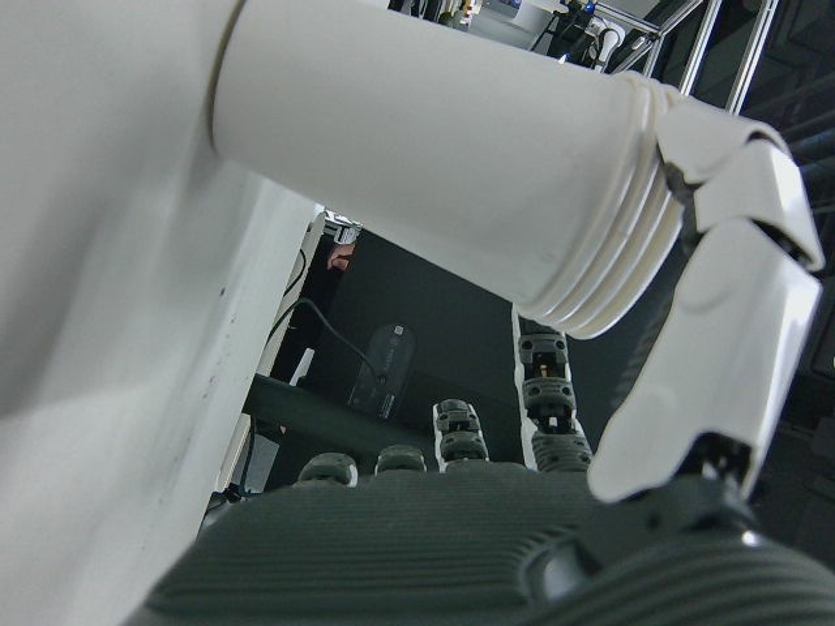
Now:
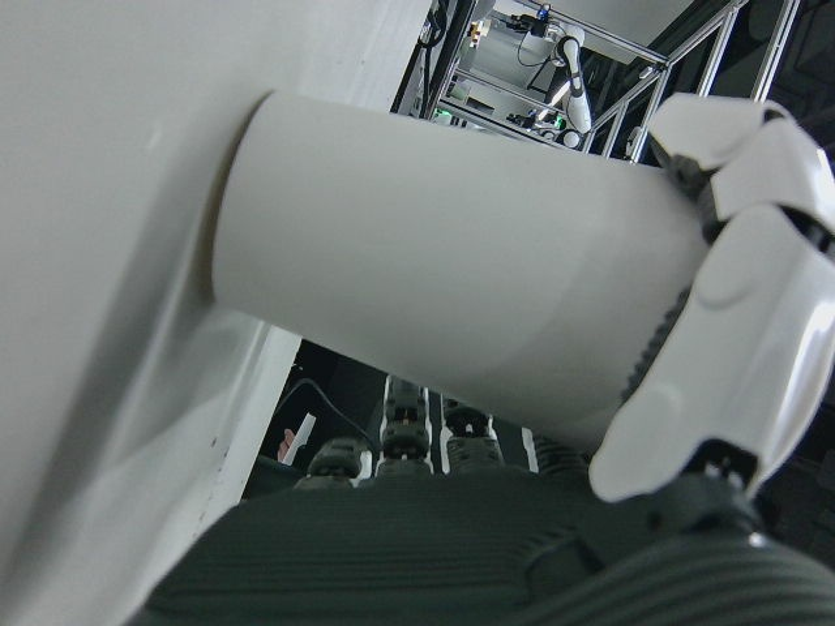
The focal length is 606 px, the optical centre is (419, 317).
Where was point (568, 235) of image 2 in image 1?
out of view
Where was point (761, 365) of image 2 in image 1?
moved
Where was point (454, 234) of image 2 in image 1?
out of view
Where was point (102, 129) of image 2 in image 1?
out of view
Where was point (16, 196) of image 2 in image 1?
out of view
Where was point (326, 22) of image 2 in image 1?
out of view
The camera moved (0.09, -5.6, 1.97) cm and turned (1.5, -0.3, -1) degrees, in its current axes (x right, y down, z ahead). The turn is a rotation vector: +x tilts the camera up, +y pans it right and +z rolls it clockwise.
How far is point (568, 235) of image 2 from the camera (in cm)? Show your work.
In image 1: out of view, so can't triangulate
Depth ≈ 10.9 cm
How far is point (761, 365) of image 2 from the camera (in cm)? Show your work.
In image 1: it moved, so can't triangulate
Depth ≈ 7.2 cm
